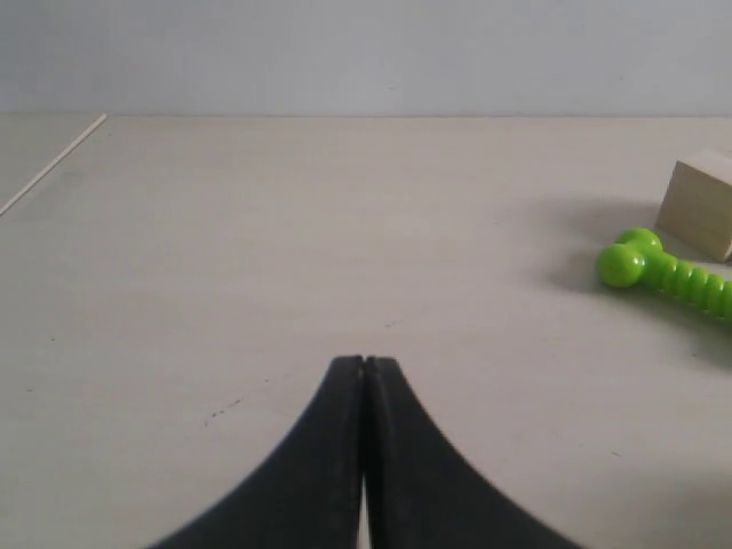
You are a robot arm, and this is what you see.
**Question:** Kindly provide the distance between the wooden block at (700, 205) and the green dumbbell toy at (669, 273). A rough figure will do.
**Answer:** 80 mm

**Question:** Depth of the wooden block at (700, 205) from the viewer? A rough figure will do.
**Answer:** 426 mm

**Question:** Guess how far the point at (532, 17) is from the lens. A rough figure will do.
**Answer:** 590 mm

**Question:** Check: the green dumbbell toy at (669, 273) nearer than 200 mm to camera? Yes or no?
**Answer:** No

**Question:** How far is the point at (623, 469) from where the picture was taken? A rough figure will do.
**Answer:** 290 mm

**Question:** How far is the point at (706, 87) from where the picture was taken? A rough figure will do.
**Answer:** 624 mm

**Question:** depth from camera for the point at (165, 411)
A rough figure will do.
**Answer:** 330 mm

